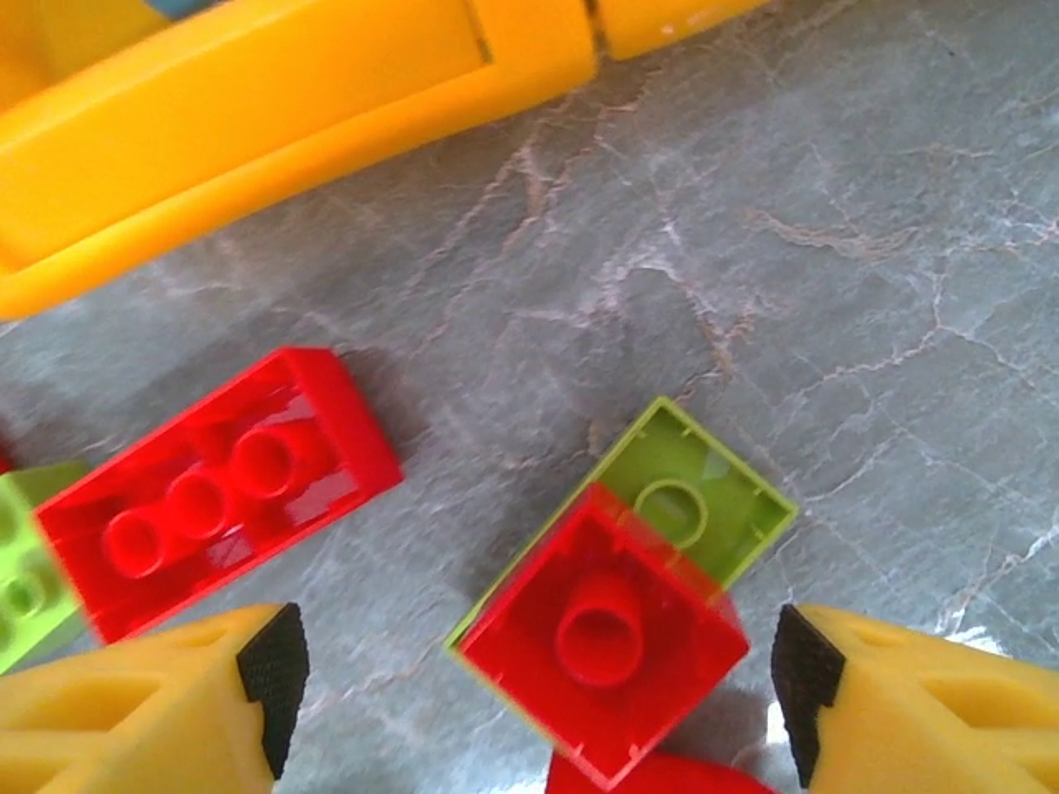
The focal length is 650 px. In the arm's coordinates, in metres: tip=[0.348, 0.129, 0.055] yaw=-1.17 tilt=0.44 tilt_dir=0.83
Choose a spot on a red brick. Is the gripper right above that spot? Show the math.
Red brick: at (604, 636)
Going straight down, the gripper lands at: (546, 617)
Gap right in the image: about 0.009 m
Gap up in the image: about -0.003 m
Image right, in the arm's axes = (cos(yaw), sin(yaw)) = (cos(-1.17), sin(-1.17)) = (0.390, -0.921)
Image up, in the arm's axes = (-sin(yaw), cos(yaw)) = (0.921, 0.390)
Move = gap right * image right + gap up * image up = 0.009 * (0.390, -0.921) + (-0.003) * (0.921, 0.390) = (0.001, -0.009) m
Target = tip + move = (0.348, 0.129) + (0.001, -0.009) = (0.349, 0.120) m
Length of the move = sqrt(0.001^2 + (-0.009)^2) = 0.009 m
Lined up (within 0.02 m)? 0.009 < 0.02, so yes
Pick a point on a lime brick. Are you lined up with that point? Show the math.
Lime brick: at (687, 498)
Going straight down, the gripper lands at: (546, 617)
Gap right in the image: about 0.021 m
Gap up in the image: about 0.015 m
Image right, in the arm's axes = (cos(yaw), sin(yaw)) = (cos(-1.17), sin(-1.17)) = (0.390, -0.921)
Image up, in the arm's axes = (-sin(yaw), cos(yaw)) = (0.921, 0.390)
Move = gap right * image right + gap up * image up = 0.021 * (0.390, -0.921) + 0.015 * (0.921, 0.390) = (0.022, -0.013) m
Target = tip + move = (0.348, 0.129) + (0.022, -0.013) = (0.370, 0.116) m
Length of the move = sqrt(0.022^2 + (-0.013)^2) = 0.026 m
Lined up (within 0.02 m)? 0.026 >= 0.02, so no
